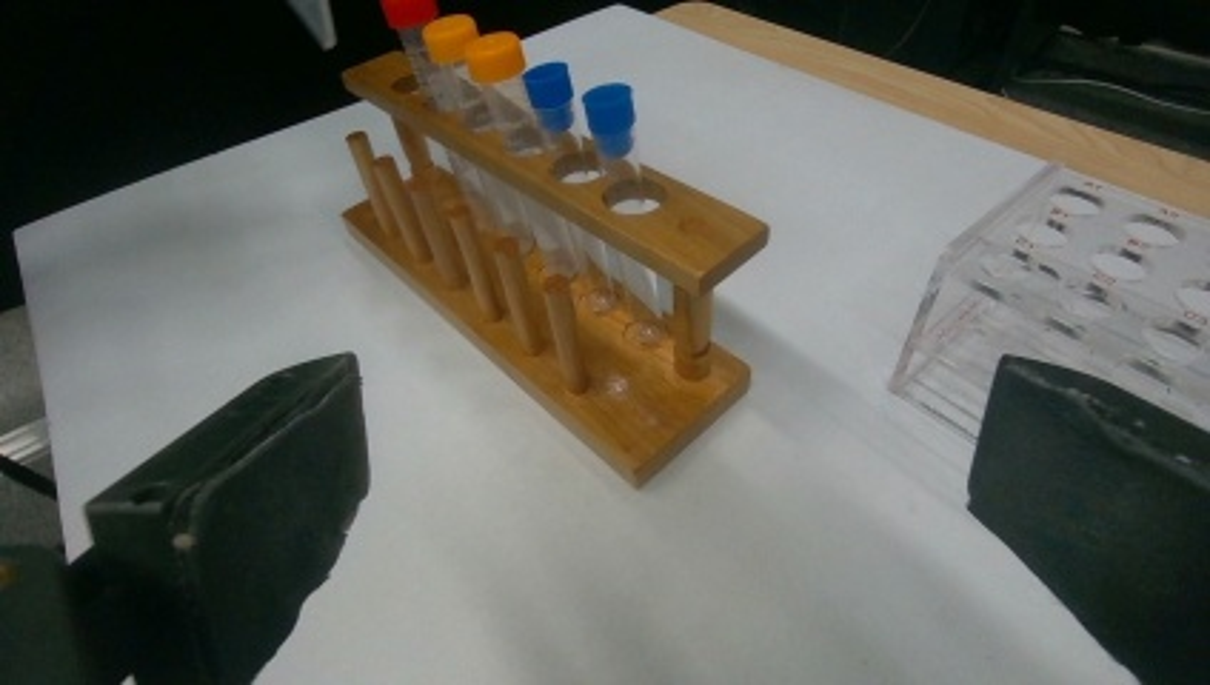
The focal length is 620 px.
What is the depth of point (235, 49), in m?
0.567
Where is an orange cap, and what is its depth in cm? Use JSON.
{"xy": [492, 49], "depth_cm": 21.7}
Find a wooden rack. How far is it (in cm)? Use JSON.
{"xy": [637, 395], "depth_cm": 24.8}
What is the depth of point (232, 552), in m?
0.059
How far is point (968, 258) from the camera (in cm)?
20.6
